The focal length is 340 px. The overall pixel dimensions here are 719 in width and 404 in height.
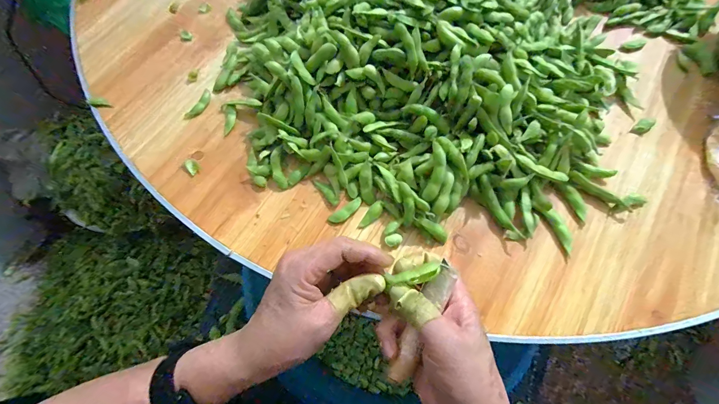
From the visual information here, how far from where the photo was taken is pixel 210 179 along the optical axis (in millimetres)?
368

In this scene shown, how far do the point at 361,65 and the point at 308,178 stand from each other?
133mm

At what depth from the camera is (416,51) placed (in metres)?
0.33

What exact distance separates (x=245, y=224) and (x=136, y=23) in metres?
0.34

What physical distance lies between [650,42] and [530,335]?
0.42 meters

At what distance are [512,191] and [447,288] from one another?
0.15 metres

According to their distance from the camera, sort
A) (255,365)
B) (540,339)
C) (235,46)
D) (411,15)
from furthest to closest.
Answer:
(235,46), (411,15), (540,339), (255,365)

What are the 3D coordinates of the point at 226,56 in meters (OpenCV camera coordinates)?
(-0.168, -0.184, 0.425)

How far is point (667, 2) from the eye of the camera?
1.453ft

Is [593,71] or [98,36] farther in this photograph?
[98,36]

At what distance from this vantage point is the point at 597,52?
16.44 inches

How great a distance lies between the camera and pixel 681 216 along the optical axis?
35.1 centimetres

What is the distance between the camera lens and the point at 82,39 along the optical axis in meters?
0.45

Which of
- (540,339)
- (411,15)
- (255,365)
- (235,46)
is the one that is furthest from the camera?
(235,46)

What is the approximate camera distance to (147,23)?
45.9cm

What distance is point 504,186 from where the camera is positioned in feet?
1.12

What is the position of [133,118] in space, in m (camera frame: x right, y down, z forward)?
(-0.267, -0.099, 0.398)

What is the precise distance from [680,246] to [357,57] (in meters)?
0.38

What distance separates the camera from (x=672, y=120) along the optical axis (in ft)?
1.29

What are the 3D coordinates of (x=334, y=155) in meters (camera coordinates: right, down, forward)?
(-0.026, -0.049, 0.350)

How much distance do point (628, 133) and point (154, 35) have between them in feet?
1.99

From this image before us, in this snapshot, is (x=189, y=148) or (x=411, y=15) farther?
(x=189, y=148)
